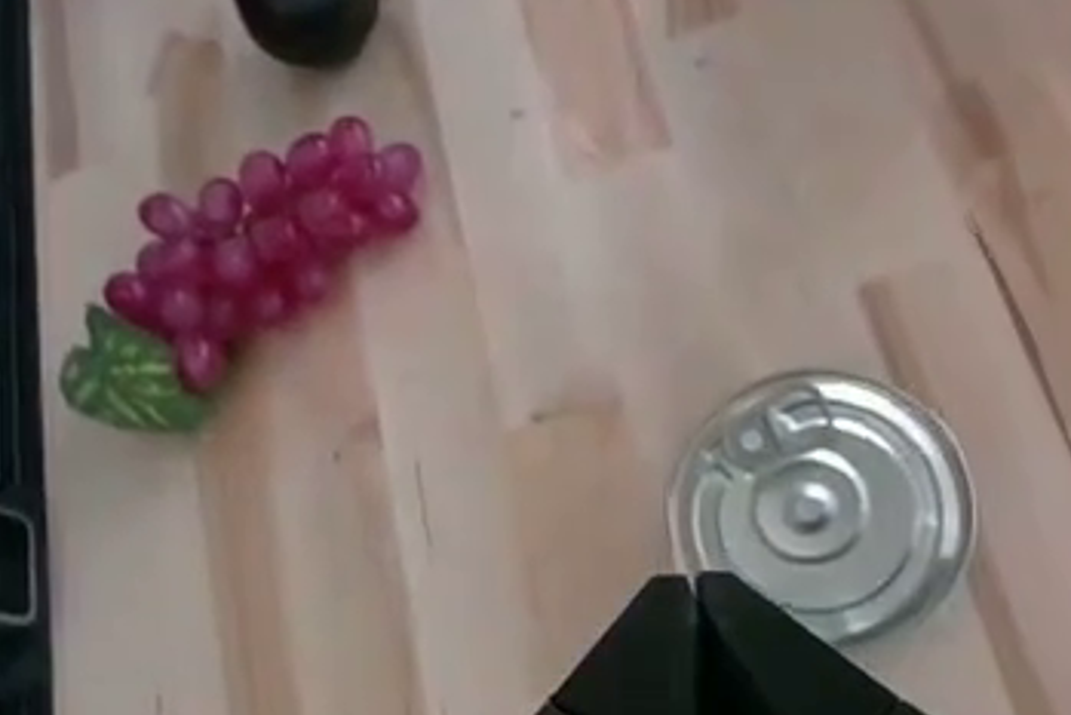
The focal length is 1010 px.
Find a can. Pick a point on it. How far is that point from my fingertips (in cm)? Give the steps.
Where the fingertips would meet: at (711, 633), depth ≈ 10.9 cm
Can: at (820, 492), depth ≈ 32.6 cm
Ahead = object depth − fingertip depth = 32.6 − 10.9 = 21.7 cm
Right of the fingertips ≈ 5.7 cm
Down from the fingertips ≈ -0.9 cm
Distance = √(ahead² + right² + down²) = √(21.7² + 5.7² + (-0.9)²) = 22.5 cm
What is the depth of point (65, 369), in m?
0.362
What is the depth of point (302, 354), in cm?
38.6
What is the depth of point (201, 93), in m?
0.440
